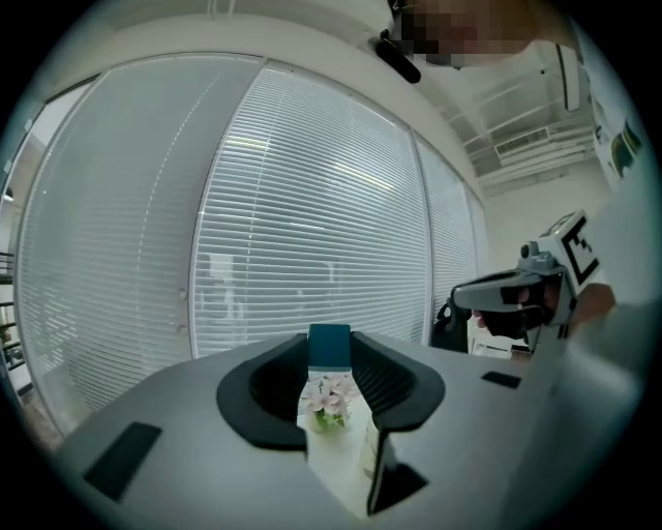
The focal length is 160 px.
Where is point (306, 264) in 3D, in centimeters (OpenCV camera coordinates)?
(-7.6, 1.1, 49.9)

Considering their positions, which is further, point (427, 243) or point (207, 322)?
point (427, 243)

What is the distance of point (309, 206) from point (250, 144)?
0.311 m

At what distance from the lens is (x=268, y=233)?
450 mm

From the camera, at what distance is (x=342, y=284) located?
1.824ft

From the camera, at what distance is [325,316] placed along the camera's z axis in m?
0.515

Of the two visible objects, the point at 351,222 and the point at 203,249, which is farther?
the point at 351,222

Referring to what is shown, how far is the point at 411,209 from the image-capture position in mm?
790

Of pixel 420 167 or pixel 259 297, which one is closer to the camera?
pixel 259 297

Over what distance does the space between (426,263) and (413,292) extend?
21.2 cm

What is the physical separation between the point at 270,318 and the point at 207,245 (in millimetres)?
277

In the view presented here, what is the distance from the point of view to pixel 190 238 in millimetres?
345

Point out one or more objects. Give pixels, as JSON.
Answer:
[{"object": "teal block", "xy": [331, 349]}]

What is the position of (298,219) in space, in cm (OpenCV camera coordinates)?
(-10.4, -13.5, 49.6)

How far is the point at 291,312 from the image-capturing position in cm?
46.3

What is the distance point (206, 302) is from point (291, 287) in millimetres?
250

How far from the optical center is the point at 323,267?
1.723 feet

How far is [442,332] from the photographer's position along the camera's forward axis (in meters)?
0.670
